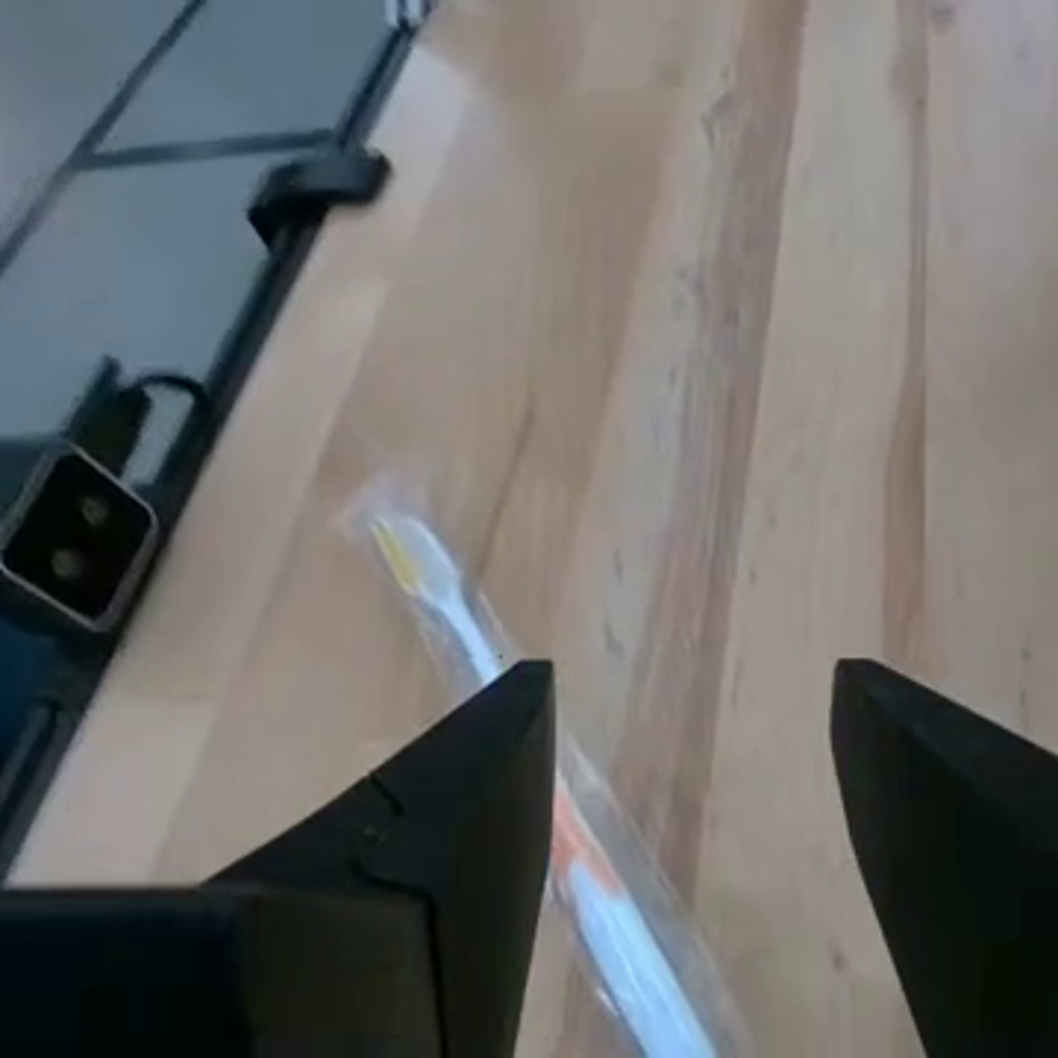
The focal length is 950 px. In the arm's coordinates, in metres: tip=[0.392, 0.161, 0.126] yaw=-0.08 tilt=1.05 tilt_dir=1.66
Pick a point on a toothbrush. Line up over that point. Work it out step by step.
Toothbrush: at (645, 994)
Spot straight below the gripper: (800, 953)
Offset right in the image ≈ -0.032 m
Offset up in the image ≈ -0.008 m
Image right, in the arm's axes = (cos(yaw), sin(yaw)) = (cos(-0.08), sin(-0.08)) = (0.997, -0.080)
Image up, in the arm's axes = (-sin(yaw), cos(yaw)) = (0.080, 0.997)
Move = offset right * image right + offset up * image up = -0.032 * (0.997, -0.080) + (-0.008) * (0.080, 0.997) = (-0.033, -0.005) m
New position = tip + move = (0.392, 0.161) + (-0.033, -0.005) = (0.359, 0.156) m
Distance to move = sqrt((-0.033)^2 + (-0.005)^2) = 0.033 m
Lined up already (within 0.02 m)? 0.033 >= 0.02, so no
